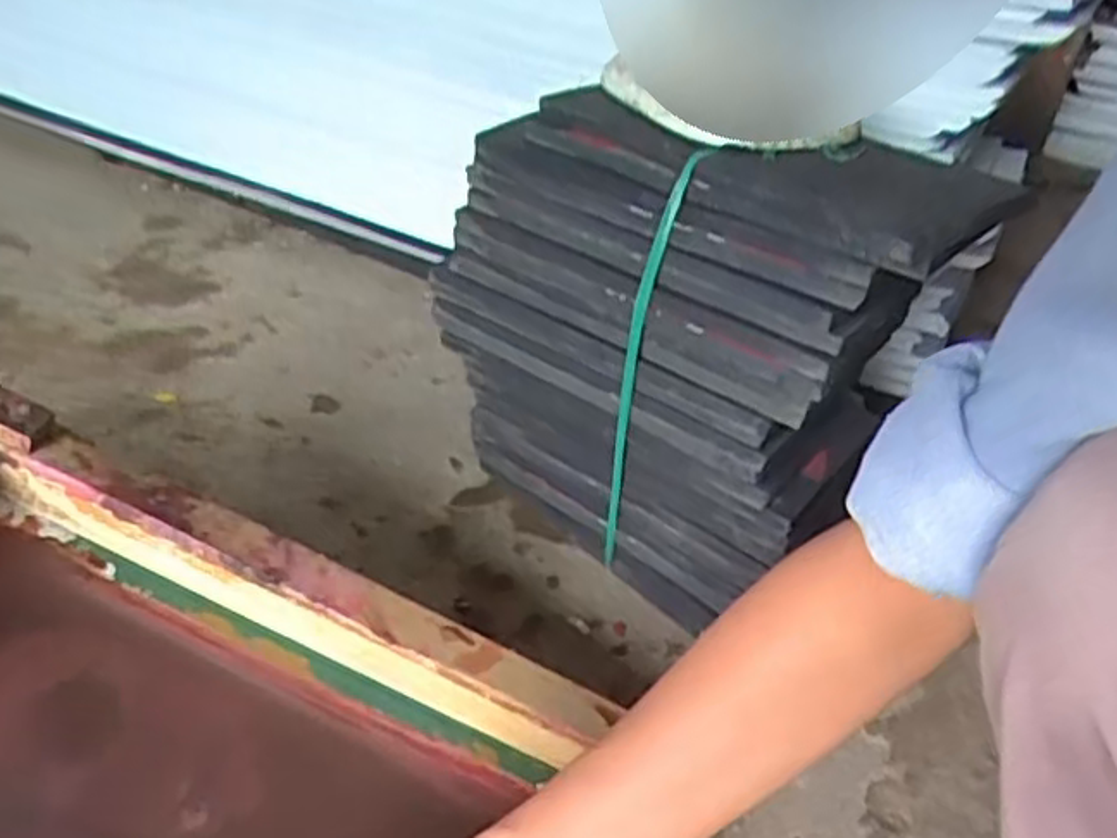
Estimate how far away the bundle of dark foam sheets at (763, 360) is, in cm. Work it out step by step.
Endpoints: (941, 165), (694, 634)
Actual span ≈ 38.3 cm
Span in pixels = √((941 - 694)² + (634 - 165)²) = 530 px
Focal length ≈ 980 px
Distance from the camera = focal length · actual span / span in pixels = 980 · 38.3 / 530 = 70.8 cm
